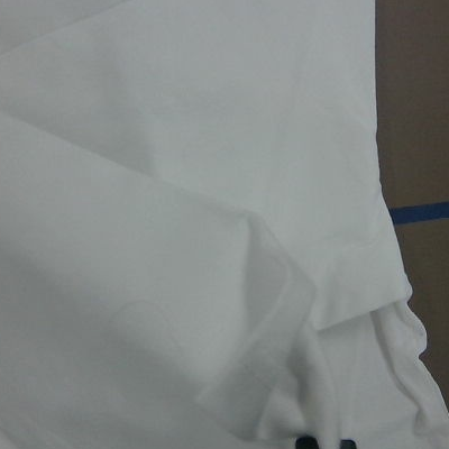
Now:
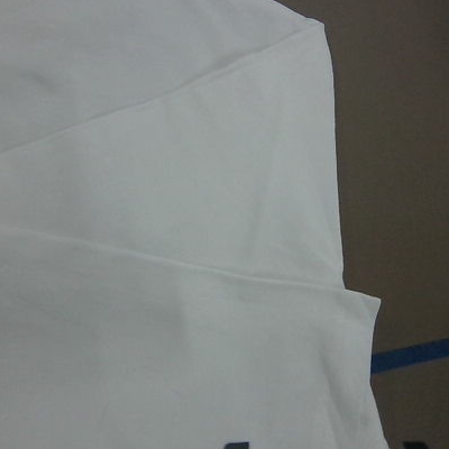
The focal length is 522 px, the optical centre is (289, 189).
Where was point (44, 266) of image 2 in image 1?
[115, 117]
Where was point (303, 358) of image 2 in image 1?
[335, 205]
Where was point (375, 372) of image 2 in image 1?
[402, 222]
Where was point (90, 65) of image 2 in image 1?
out of view
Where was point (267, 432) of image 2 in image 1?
[302, 261]
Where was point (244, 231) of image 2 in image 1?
[284, 94]
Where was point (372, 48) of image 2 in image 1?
out of view
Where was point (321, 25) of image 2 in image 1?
out of view
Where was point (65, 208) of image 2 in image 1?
[129, 69]
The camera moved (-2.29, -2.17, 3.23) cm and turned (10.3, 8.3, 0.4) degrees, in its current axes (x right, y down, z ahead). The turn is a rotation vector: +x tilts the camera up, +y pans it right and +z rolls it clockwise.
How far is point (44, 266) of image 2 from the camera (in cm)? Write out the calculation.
Same point in image 1: (115, 117)
Lens distortion: small
Without the rotation = (115, 117) rotated by (-10.3, -8.3, -0.4) degrees = (28, 212)
Parallax in y = 212 - 266 = -54 px
Pixels from centre = 212 - 189 = 23 px
Depth = (focal length * move down - pixels from centre * move ahead) / parallax = (522 * (-2.17) - 23 * 3.23) / (-54) = (-1132.74 - 74.29) / (-54) = -1207.03 / (-54) = 22.4 cm
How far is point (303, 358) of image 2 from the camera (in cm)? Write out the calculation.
Same point in image 1: (335, 205)
Lens distortion: small
Without the rotation = (335, 205) rotated by (-10.3, -8.3, -0.4) degrees = (260, 300)
Parallax in y = 300 - 358 = -58 px
Pixels from centre = 300 - 189 = 111 px
Depth = (focal length * move down - pixels from centre * move ahead) / parallax = (522 * (-2.17) - 111 * 3.23) / (-58) = (-1132.74 - 358.53) / (-58) = -1491.27 / (-58) = 25.7 cm
